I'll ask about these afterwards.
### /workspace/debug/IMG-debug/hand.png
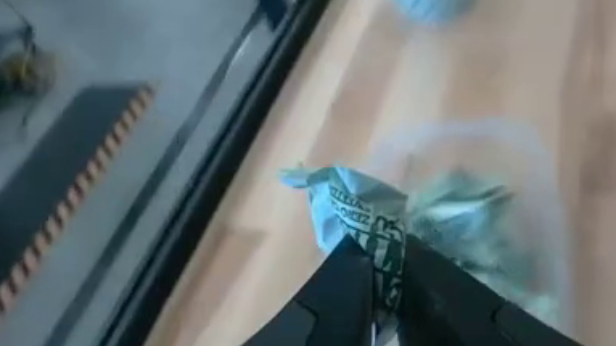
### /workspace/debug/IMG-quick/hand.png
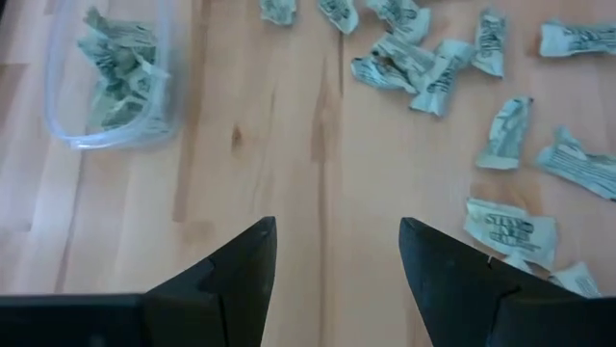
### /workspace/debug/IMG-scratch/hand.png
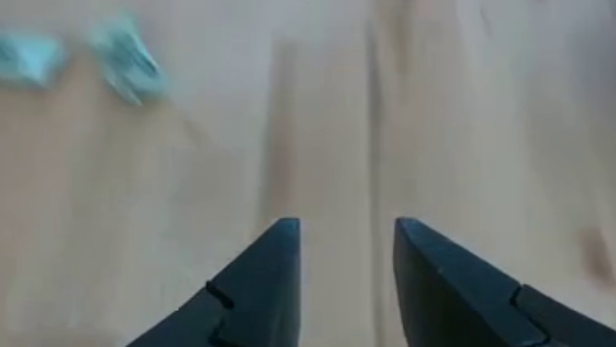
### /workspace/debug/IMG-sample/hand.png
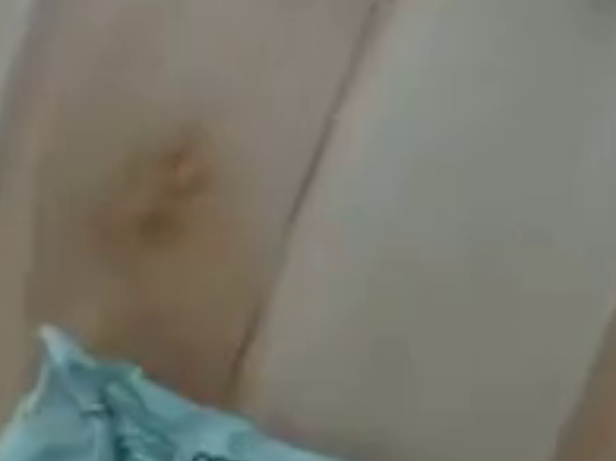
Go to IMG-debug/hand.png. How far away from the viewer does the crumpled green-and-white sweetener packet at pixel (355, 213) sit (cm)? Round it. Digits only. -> 10
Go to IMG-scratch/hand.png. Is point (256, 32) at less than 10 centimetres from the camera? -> nope
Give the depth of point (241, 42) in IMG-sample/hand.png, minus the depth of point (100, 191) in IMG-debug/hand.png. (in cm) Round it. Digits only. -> -180
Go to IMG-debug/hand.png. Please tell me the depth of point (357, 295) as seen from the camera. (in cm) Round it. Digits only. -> 8
